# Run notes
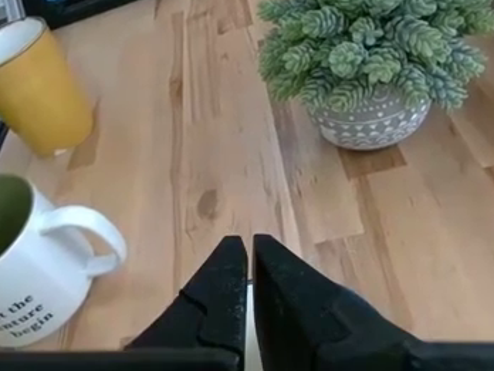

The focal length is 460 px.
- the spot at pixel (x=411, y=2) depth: 27.6 cm
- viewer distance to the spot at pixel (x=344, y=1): 28.0 cm
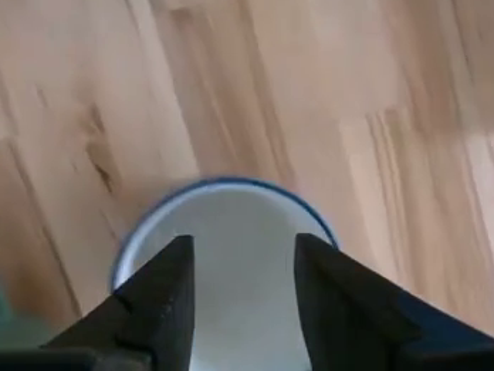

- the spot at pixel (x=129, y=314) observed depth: 6.6 cm
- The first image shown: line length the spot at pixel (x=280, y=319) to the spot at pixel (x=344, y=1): 24.9 cm
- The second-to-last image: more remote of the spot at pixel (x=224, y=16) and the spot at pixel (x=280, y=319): The spot at pixel (x=224, y=16)
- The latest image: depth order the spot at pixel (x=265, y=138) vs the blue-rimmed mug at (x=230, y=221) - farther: The spot at pixel (x=265, y=138)
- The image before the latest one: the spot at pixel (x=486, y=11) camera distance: 28.9 cm
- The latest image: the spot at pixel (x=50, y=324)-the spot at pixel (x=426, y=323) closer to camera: The spot at pixel (x=426, y=323)
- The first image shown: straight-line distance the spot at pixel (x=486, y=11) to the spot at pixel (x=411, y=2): 5.0 cm
